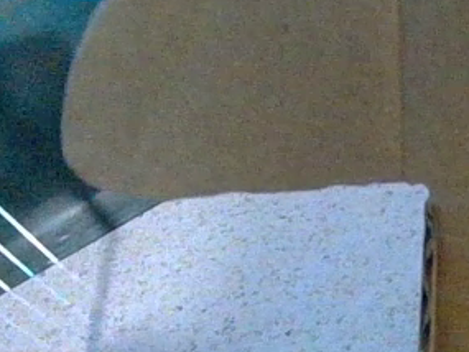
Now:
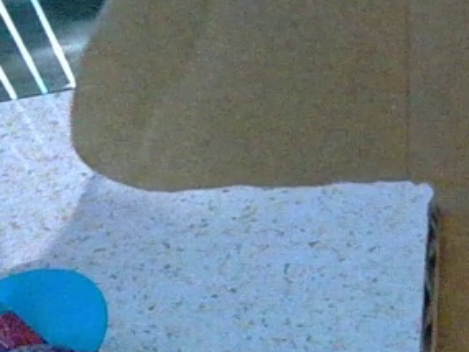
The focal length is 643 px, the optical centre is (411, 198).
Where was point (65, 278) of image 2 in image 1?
out of view
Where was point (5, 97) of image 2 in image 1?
[0, 291]
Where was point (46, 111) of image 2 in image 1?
[37, 291]
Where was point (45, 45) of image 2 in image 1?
[17, 237]
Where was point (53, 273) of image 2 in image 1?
out of view
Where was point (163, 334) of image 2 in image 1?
out of view
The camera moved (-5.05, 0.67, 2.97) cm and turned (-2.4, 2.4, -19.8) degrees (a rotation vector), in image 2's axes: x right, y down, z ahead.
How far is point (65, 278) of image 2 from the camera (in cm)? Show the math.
Match in image 1: out of view, so can't triangulate
Depth by eye ~ 30.2 cm
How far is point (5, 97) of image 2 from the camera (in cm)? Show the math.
Match in image 1: (0, 291)
Lens distortion: too large to triangulate
Depth by eye ~ 39.8 cm
